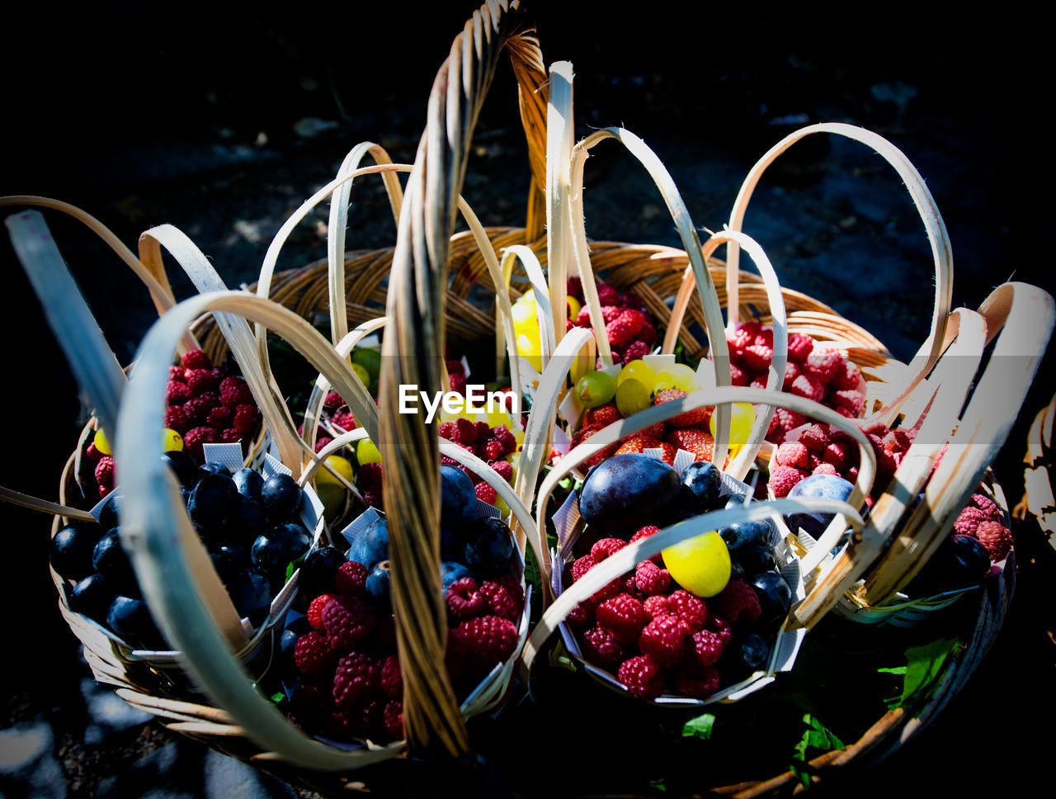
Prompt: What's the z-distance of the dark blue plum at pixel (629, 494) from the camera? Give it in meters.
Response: Estimated at 0.303m.

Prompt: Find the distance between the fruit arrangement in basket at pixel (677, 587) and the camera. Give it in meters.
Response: 0.291m, roughly.

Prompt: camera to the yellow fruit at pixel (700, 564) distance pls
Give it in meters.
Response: Approximately 0.277m.

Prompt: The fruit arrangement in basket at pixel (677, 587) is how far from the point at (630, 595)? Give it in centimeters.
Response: They're about 2.1cm apart.

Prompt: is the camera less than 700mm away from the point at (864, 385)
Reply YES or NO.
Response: YES.

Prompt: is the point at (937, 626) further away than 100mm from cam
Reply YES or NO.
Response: YES.

